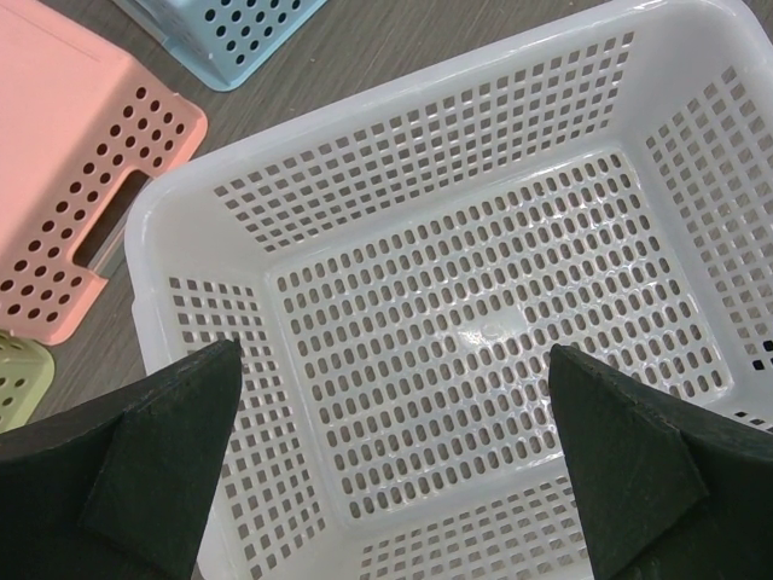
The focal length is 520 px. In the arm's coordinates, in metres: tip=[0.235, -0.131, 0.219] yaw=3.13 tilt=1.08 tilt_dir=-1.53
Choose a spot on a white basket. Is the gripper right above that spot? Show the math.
White basket: at (585, 190)
Where the gripper would land: (429, 381)
Error right in the picture ~ 0.109 m
Error up in the picture ~ 0.129 m
Picture right, in the arm's axes = (cos(yaw), sin(yaw)) = (cos(3.13), sin(3.13)) = (-1.000, 0.012)
Picture up, in the arm's axes = (-sin(yaw), cos(yaw)) = (-0.012, -1.000)
Move = error right * picture right + error up * picture up = 0.109 * (-1.000, 0.012) + 0.129 * (-0.012, -1.000) = (-0.111, -0.128) m
New position = tip + move = (0.235, -0.131) + (-0.111, -0.128) = (0.124, -0.259) m
Length of the move = sqrt((-0.111)**2 + (-0.128)**2) = 0.169 m
Lined up (within 0.02 m)? 0.169 >= 0.02, so no
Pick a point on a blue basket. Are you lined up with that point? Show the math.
Blue basket: at (222, 35)
Where the gripper would land: (429, 381)
Error right in the picture ~ -0.139 m
Error up in the picture ~ 0.235 m
Picture right, in the arm's axes = (cos(yaw), sin(yaw)) = (cos(3.13), sin(3.13)) = (-1.000, 0.012)
Picture up, in the arm's axes = (-sin(yaw), cos(yaw)) = (-0.012, -1.000)
Move = error right * picture right + error up * picture up = -0.139 * (-1.000, 0.012) + 0.235 * (-0.012, -1.000) = (0.136, -0.237) m
New position = tip + move = (0.235, -0.131) + (0.136, -0.237) = (0.371, -0.368) m
Length of the move = sqrt(0.136**2 + (-0.237)**2) = 0.273 m
Lined up (within 0.02 m)? 0.273 >= 0.02, so no
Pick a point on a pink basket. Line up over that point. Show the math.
Pink basket: at (38, 123)
Where the gripper would land: (429, 381)
Error right in the picture ~ -0.231 m
Error up in the picture ~ 0.151 m
Picture right, in the arm's axes = (cos(yaw), sin(yaw)) = (cos(3.13), sin(3.13)) = (-1.000, 0.012)
Picture up, in the arm's axes = (-sin(yaw), cos(yaw)) = (-0.012, -1.000)
Move = error right * picture right + error up * picture up = -0.231 * (-1.000, 0.012) + 0.151 * (-0.012, -1.000) = (0.229, -0.154) m
New position = tip + move = (0.235, -0.131) + (0.229, -0.154) = (0.464, -0.285) m
Length of the move = sqrt(0.229**2 + (-0.154)**2) = 0.276 m
Lined up already (within 0.02 m)? 0.276 >= 0.02, so no
